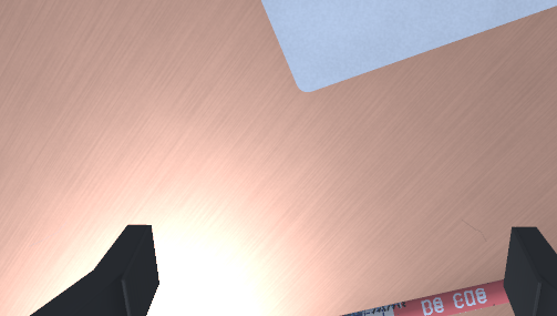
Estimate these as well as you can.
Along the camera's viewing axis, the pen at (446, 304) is 20.6 centimetres out.
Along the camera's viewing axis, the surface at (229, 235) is 20.8 centimetres out.
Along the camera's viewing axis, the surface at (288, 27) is 17.4 centimetres out.
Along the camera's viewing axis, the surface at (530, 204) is 19.4 centimetres out.
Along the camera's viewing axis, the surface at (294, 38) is 17.5 centimetres out.
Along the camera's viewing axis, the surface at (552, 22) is 16.8 centimetres out.
